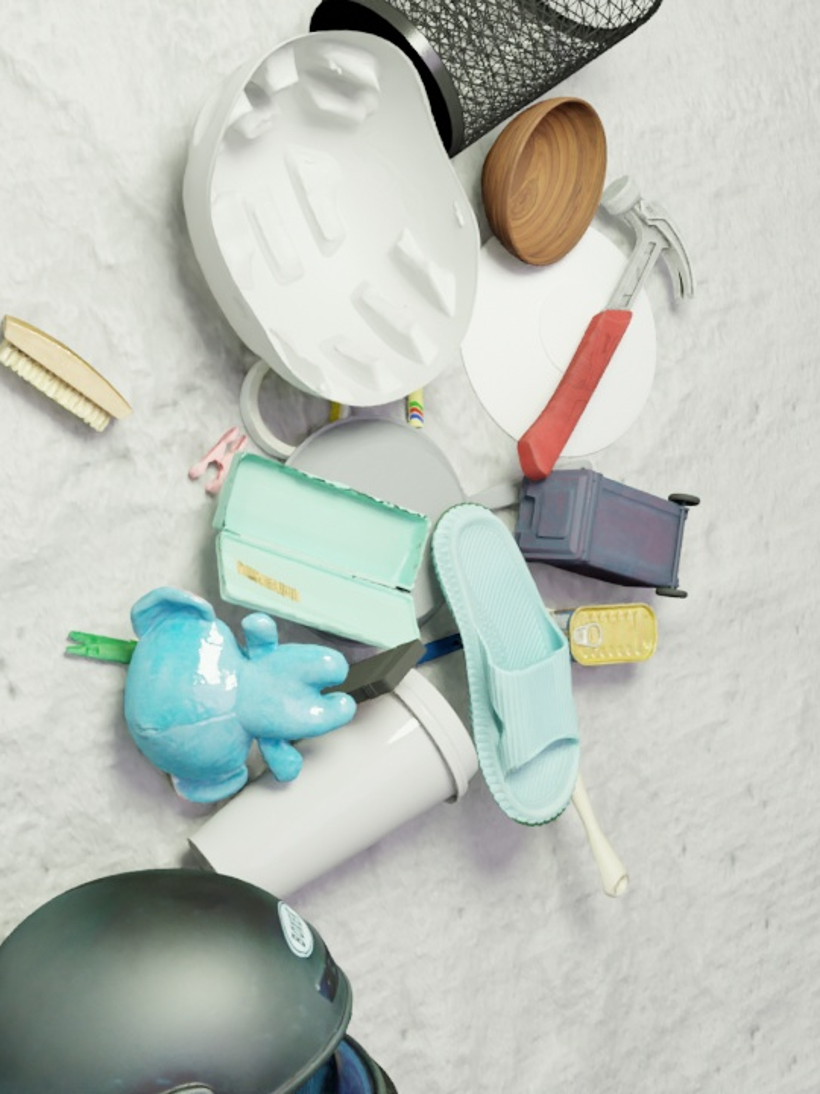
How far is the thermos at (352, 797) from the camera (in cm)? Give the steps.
Edge pixels: (213, 870), (459, 715)
True size across the line of sight ≈ 23.4 cm
Size in the image = √((459 - 213)² + (870 - 715)²) = 291 px
Focal length ≈ 1390 px
Distance from the camera = focal length · true size / size in the image = 1390 · 23.4 / 291 = 111.8 cm
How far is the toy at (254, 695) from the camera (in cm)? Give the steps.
Edge pixels: (124, 703), (356, 703)
True size across the line of sight ≈ 17.8 cm
Size in the image = 356 - 124 = 232 px
Distance from the camera = focal length · true size / size in the image = 1390 · 17.8 / 232 = 106.6 cm
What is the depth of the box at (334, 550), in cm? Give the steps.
Edge pixels: (212, 516), (415, 578)
True size across the line of sight ≈ 16.9 cm
Size in the image = √((415 - 212)² + (578 - 516)²) = 212 px
Distance from the camera = focal length · true size / size in the image = 1390 · 16.9 / 212 = 110.8 cm
